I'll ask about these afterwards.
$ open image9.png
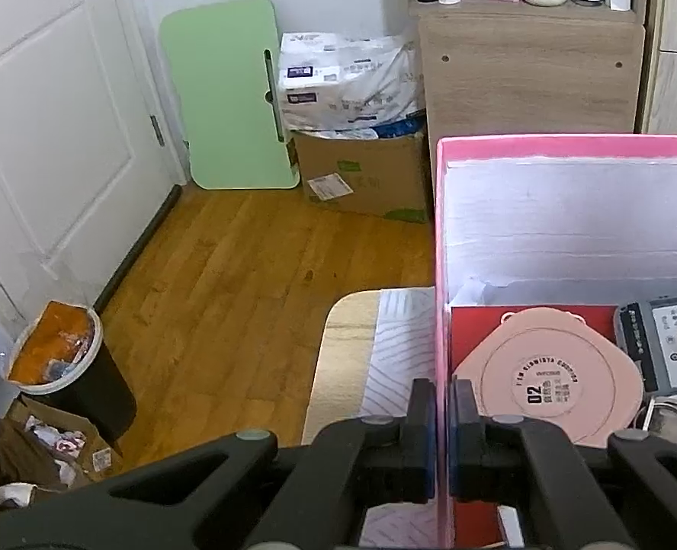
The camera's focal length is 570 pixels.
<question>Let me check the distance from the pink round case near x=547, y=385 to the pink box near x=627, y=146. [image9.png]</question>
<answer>0.4 ft</answer>
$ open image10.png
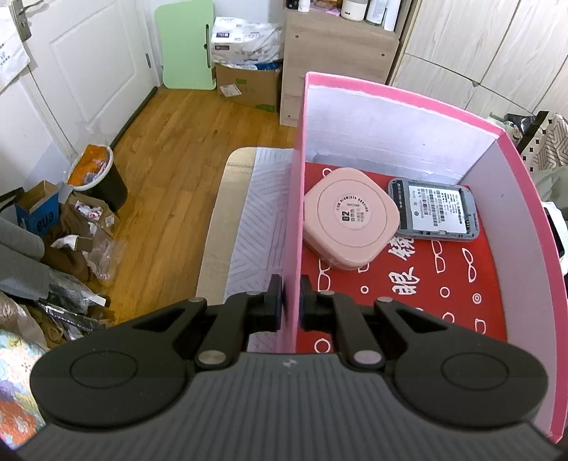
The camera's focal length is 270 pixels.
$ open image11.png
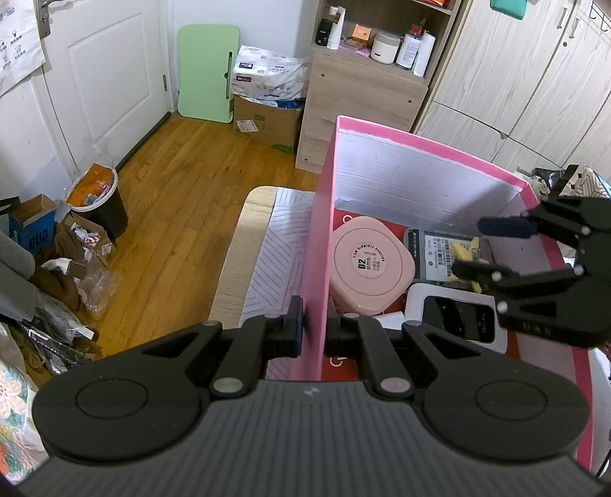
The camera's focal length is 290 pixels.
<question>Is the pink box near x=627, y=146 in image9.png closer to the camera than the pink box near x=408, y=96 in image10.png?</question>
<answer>no</answer>
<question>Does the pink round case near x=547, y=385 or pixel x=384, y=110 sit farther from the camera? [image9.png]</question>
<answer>pixel x=384, y=110</answer>
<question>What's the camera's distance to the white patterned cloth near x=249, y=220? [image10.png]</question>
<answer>0.8 ft</answer>
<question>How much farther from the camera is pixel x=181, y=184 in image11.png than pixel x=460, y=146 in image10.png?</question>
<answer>3.4 ft</answer>
